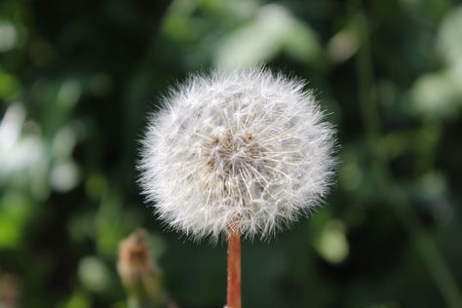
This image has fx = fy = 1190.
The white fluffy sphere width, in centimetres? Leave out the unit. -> 4.4
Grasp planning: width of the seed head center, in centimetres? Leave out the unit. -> 1.2
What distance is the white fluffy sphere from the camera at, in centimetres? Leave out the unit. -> 26.2
